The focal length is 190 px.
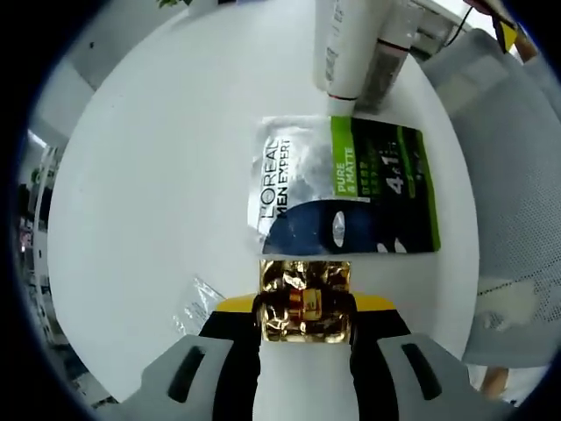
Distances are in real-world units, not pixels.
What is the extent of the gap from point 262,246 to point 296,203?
39 mm

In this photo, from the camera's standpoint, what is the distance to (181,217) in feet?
0.44

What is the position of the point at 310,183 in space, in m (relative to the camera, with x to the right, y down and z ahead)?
(0.009, -0.024, 0.136)

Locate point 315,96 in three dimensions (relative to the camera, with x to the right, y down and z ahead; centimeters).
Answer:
(1.6, -11.7, 15.5)

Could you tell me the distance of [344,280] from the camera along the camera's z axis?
0.369 ft

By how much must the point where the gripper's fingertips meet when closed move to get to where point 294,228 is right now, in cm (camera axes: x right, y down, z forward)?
(0.0, -4.2, 0.6)

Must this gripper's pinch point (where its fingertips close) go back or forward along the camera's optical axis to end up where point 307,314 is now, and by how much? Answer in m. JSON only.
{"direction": "back", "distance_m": 0.019}

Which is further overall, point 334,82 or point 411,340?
point 334,82

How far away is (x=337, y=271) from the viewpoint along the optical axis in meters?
0.11

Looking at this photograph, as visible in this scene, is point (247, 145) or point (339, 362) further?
point (247, 145)

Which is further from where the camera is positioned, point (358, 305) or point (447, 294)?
point (447, 294)

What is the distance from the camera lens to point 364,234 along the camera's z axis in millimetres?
128

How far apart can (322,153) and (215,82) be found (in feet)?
0.56

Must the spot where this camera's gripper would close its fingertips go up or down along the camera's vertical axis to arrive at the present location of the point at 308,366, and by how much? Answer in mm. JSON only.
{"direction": "down", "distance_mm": 67}

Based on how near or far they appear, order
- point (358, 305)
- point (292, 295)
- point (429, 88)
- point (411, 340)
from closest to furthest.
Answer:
point (411, 340)
point (358, 305)
point (292, 295)
point (429, 88)

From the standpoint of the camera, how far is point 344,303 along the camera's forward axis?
108 mm

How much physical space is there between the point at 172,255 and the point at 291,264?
0.342 ft

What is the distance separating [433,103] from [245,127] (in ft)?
0.76

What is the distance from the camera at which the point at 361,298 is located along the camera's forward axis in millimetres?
92

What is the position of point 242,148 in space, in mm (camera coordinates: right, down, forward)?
(-47, -57, 145)

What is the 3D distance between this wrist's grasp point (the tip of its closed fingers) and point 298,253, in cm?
2.5

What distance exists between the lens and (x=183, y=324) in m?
0.12

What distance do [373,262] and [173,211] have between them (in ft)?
0.56

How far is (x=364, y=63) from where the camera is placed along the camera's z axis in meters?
0.08

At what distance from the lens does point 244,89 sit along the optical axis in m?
0.16

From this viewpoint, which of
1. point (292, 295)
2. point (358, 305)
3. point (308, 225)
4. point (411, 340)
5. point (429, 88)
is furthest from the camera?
point (429, 88)

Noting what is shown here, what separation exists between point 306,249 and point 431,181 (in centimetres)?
12.9
